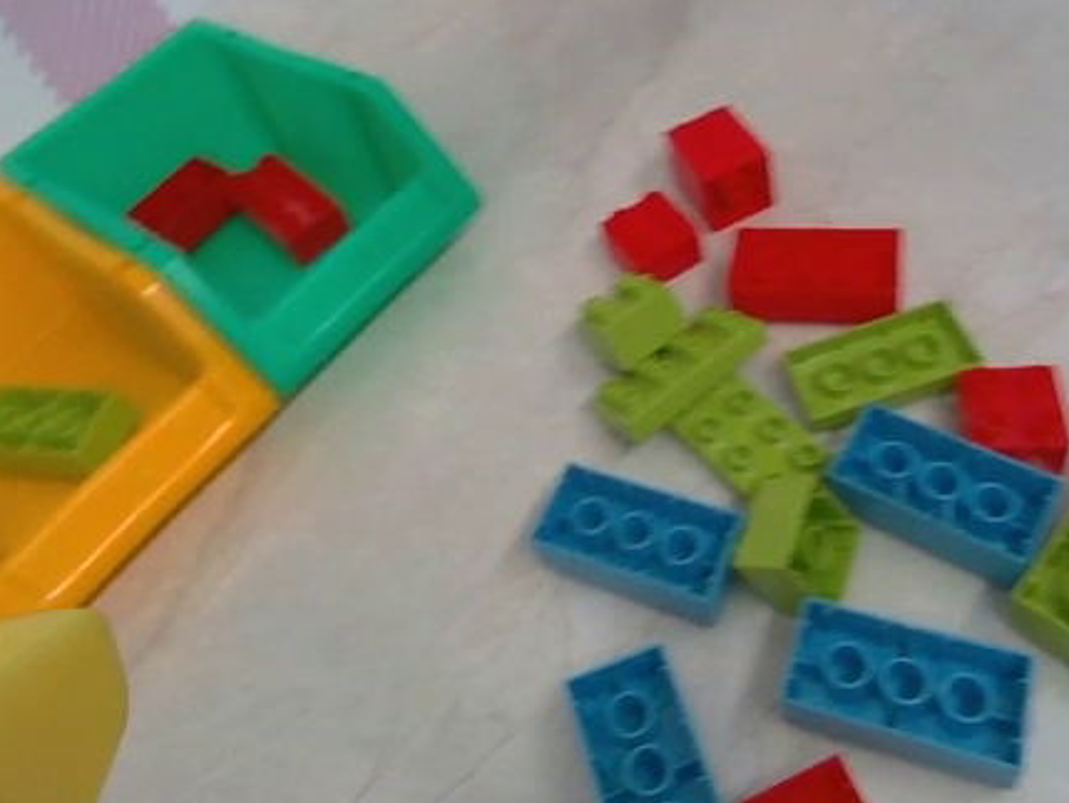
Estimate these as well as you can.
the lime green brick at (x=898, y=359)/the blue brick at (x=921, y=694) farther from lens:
the lime green brick
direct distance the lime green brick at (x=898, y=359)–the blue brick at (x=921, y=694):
0.121 metres
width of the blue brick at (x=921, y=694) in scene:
0.033 metres
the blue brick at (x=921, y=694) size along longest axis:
0.063 metres
